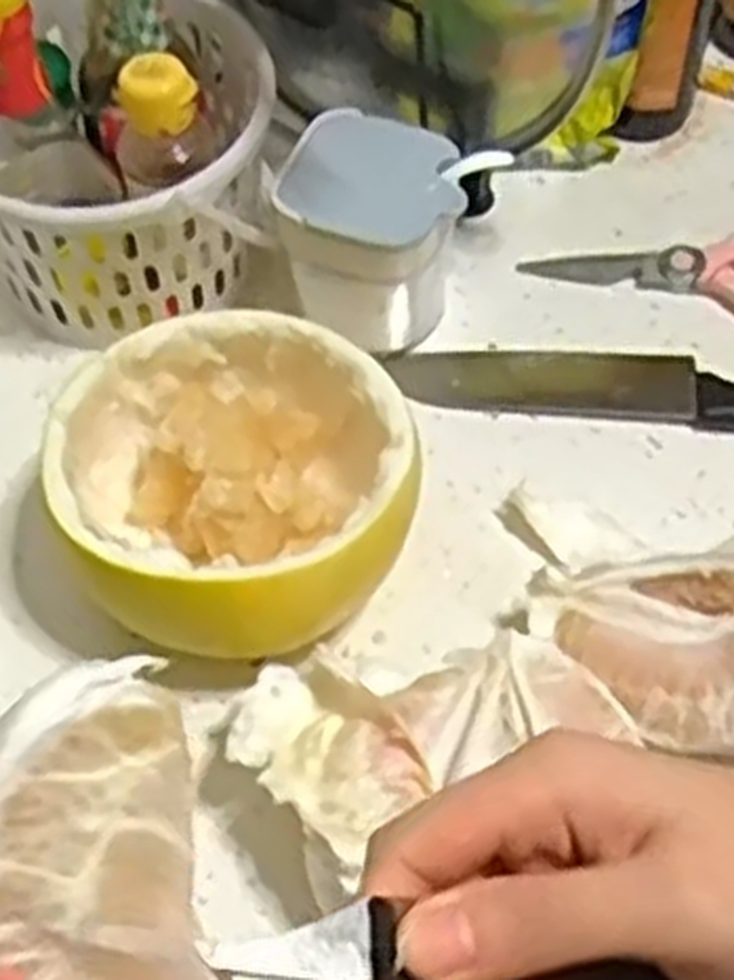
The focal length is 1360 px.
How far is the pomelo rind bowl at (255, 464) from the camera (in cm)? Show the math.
Edge pixels: (40, 478), (422, 478)
Real size ≈ 17.6 cm
Apparent size = 422 - 40 = 382 px
Depth = focal length × real size / apparent size = 1360 × 17.6 / 382 = 62.7 cm
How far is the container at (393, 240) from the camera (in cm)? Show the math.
Edge pixels: (414, 125), (320, 324)
Real size ≈ 11.4 cm
Apparent size = √((414 - 320)² + (324 - 125)²) = 220 px
Depth = focal length × real size / apparent size = 1360 × 11.4 / 220 = 70.5 cm
